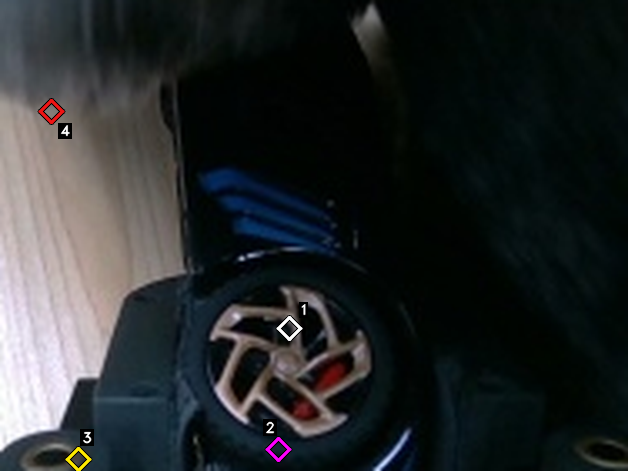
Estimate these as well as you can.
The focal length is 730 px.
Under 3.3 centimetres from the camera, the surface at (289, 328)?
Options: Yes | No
No
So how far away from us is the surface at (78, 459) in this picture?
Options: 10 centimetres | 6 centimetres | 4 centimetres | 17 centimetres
6 centimetres
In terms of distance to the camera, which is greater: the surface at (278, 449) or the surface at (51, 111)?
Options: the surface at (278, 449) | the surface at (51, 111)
the surface at (51, 111)
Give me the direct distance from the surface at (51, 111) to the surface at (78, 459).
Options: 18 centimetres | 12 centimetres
12 centimetres
